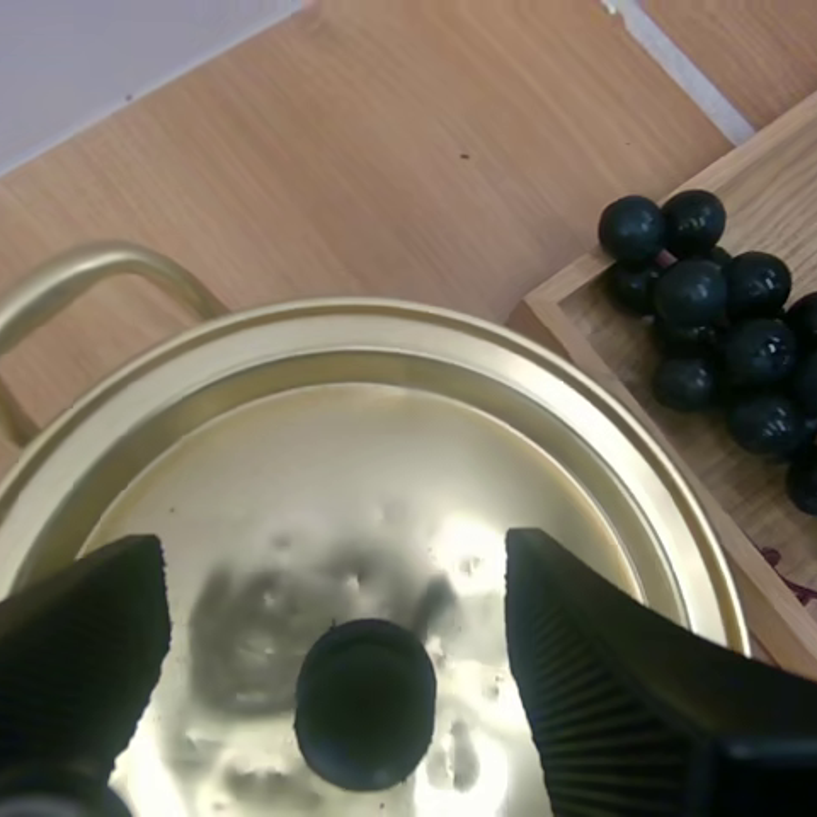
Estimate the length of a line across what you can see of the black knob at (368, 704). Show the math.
Real size ≈ 2.4 cm
Edge pixels: (294, 700), (434, 709)
Size in pixels = sqrt((434 - 294)^2 + (709 - 700)^2) = 140 px
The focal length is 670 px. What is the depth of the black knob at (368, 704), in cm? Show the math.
Depth = focal length * real size / size in pixels = 670 * 2.4 / 140 = 11.5 cm
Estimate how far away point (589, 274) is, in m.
0.216
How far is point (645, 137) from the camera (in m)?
0.259
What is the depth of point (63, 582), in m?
0.095
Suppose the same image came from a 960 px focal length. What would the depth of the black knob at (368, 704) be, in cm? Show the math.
Depth = focal length * real size / size in pixels = 960 * 2.4 / 140 = 16.5 cm
